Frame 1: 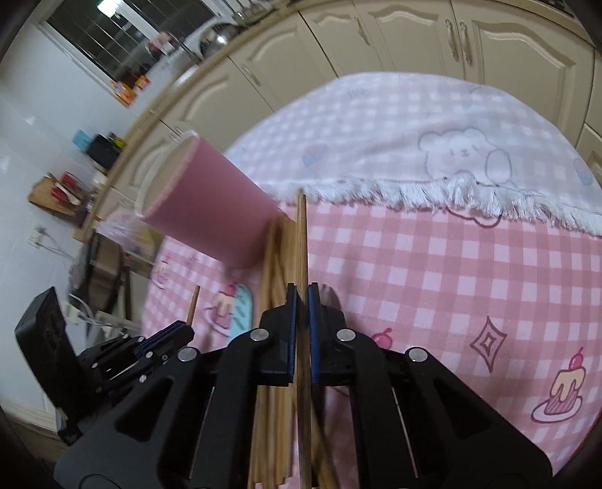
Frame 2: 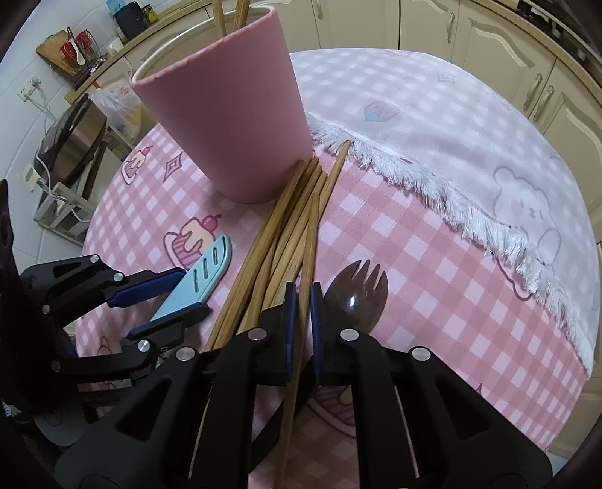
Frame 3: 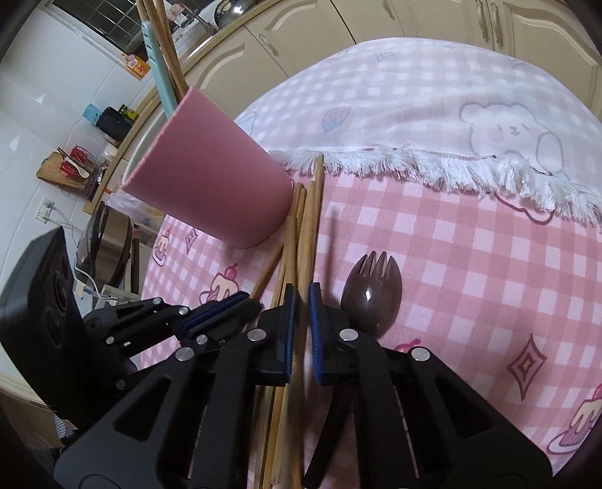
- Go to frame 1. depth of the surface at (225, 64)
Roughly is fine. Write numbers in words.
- Eighty-two centimetres
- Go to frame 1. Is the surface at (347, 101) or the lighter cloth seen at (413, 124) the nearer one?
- The lighter cloth seen at (413, 124)
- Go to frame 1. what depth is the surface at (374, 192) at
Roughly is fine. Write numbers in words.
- Seventeen centimetres
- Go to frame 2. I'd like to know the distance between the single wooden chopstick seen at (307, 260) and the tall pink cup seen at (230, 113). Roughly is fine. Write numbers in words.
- Nine centimetres
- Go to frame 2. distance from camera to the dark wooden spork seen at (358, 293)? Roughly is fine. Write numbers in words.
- Twelve centimetres
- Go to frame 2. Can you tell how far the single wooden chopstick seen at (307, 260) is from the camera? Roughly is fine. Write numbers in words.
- Thirteen centimetres
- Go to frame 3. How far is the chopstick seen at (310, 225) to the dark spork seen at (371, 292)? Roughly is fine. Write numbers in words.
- Six centimetres
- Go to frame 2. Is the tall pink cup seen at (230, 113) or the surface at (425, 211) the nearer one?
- The tall pink cup seen at (230, 113)
